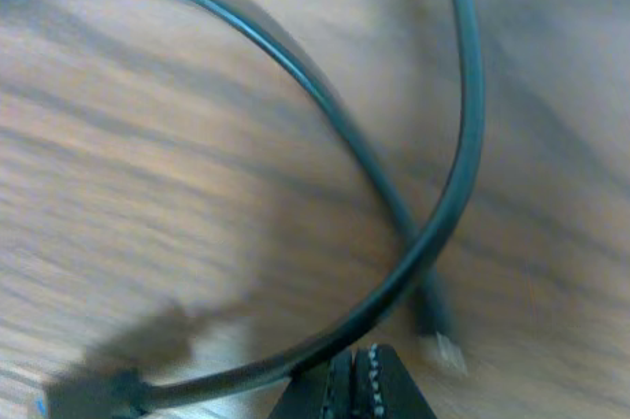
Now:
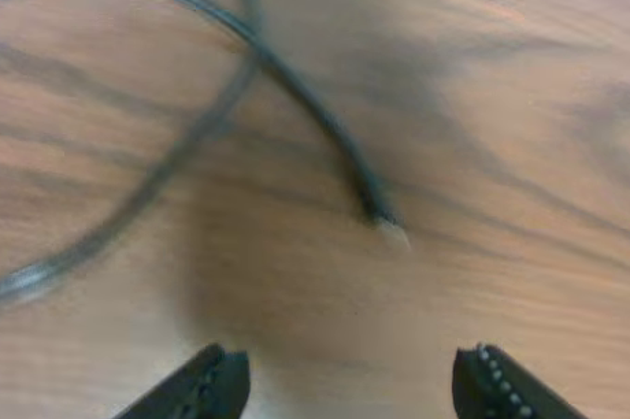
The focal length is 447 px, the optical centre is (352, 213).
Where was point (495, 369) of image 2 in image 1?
on the gripper
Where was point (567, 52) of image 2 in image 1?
out of view
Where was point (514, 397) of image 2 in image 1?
on the gripper
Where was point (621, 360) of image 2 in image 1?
out of view
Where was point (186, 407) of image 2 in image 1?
on the gripper
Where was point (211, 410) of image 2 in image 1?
on the gripper
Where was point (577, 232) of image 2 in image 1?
out of view
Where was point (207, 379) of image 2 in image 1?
on the gripper
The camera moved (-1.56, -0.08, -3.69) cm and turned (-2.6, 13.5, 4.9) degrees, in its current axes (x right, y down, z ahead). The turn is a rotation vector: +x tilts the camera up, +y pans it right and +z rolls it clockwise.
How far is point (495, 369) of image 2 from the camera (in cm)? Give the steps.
Match in image 1: it moves with the camera, so can't triangulate
Depth by eye ≈ 8.4 cm
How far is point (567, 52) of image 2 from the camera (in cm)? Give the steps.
Match in image 1: out of view, so can't triangulate
Depth by eye ≈ 18.5 cm
